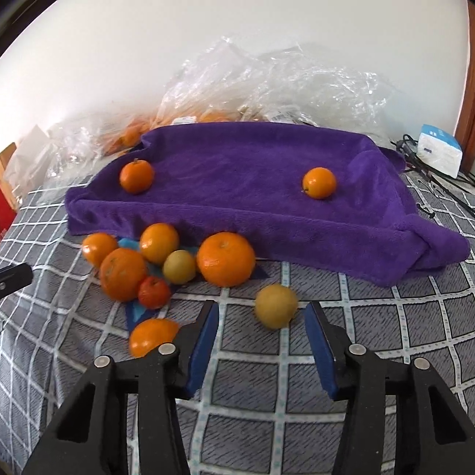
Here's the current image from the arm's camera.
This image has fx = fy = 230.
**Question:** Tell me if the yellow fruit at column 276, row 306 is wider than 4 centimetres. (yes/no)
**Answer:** no

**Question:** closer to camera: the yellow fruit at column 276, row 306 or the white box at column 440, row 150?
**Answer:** the yellow fruit

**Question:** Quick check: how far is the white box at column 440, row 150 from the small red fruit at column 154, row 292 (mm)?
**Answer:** around 448 millimetres

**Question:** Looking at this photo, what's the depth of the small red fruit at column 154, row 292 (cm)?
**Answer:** around 13.6 centimetres

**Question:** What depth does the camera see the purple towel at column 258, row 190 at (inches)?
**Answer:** around 8.9 inches

